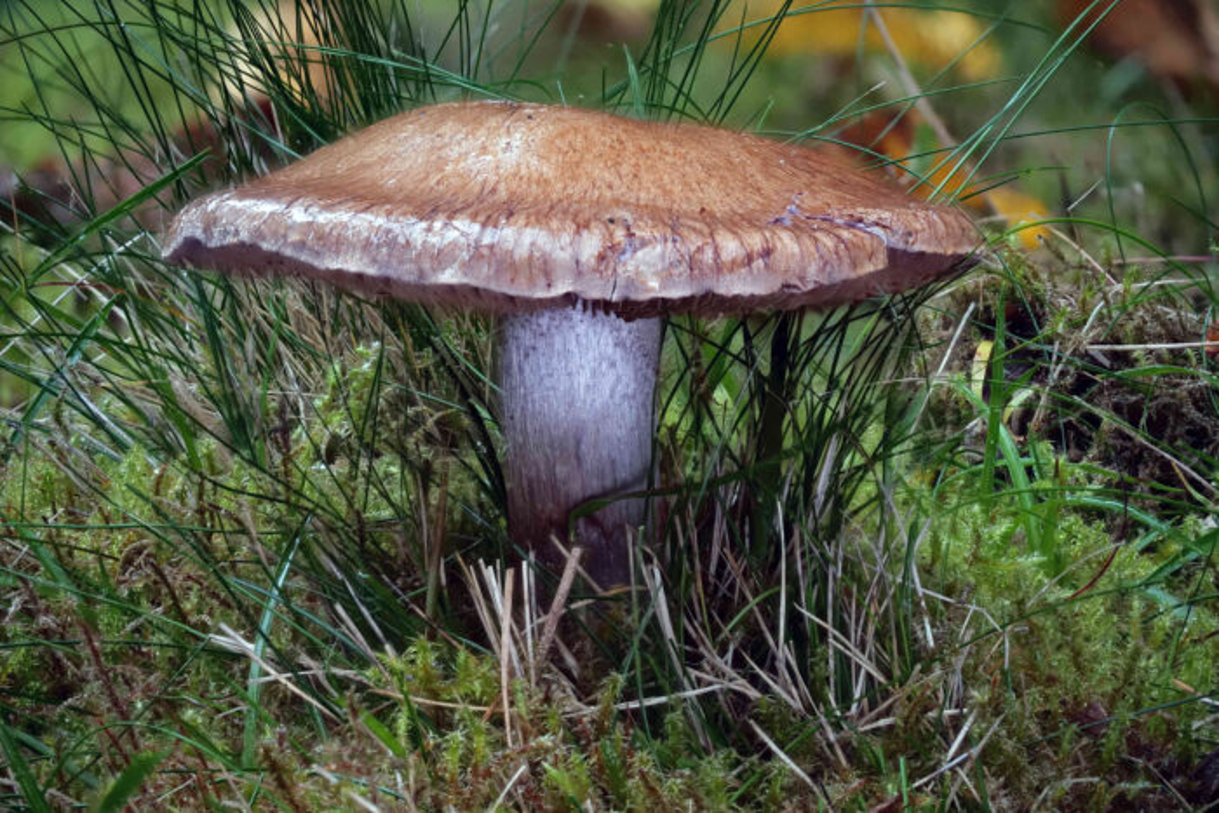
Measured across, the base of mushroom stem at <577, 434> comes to 2.4 cm.
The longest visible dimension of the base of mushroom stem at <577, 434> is 4.5 cm.
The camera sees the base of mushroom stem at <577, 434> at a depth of 22.6 cm.
